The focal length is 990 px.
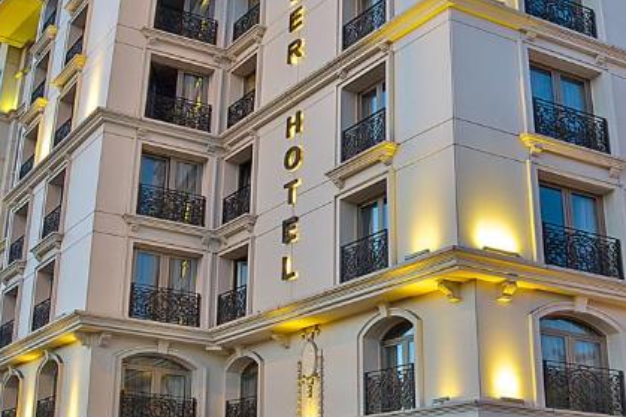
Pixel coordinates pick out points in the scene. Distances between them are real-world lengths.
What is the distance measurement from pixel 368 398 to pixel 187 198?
9.68 m

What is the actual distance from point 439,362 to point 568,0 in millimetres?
10281

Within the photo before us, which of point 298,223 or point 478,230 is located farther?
point 298,223

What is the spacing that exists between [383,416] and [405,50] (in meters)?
8.20

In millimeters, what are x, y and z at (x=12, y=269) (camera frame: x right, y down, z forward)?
(-10428, 2171, 33670)

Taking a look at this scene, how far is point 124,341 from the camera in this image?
27.1 metres

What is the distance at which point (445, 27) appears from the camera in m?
22.1

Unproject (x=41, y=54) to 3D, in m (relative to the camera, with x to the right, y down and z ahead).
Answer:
(-10.62, -5.97, 37.29)

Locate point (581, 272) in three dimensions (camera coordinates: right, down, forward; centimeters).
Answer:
(549, 127, 2170)

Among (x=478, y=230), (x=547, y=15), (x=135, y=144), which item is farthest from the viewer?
(x=135, y=144)

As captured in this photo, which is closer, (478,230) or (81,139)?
(478,230)

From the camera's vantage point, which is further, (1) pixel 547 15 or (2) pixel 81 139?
(2) pixel 81 139

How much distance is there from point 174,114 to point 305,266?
8.09m

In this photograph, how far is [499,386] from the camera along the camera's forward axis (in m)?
20.0

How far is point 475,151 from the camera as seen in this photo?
21.3 metres

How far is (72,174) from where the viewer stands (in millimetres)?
30078

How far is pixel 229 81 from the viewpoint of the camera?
31.3 m

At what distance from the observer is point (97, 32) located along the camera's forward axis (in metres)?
31.4

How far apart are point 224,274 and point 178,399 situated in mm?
3755

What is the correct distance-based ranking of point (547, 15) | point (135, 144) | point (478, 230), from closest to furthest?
point (478, 230) → point (547, 15) → point (135, 144)

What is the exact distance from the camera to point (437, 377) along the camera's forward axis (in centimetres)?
2048

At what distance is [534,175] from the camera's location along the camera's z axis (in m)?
22.1

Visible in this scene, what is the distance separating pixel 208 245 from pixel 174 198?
5.72ft
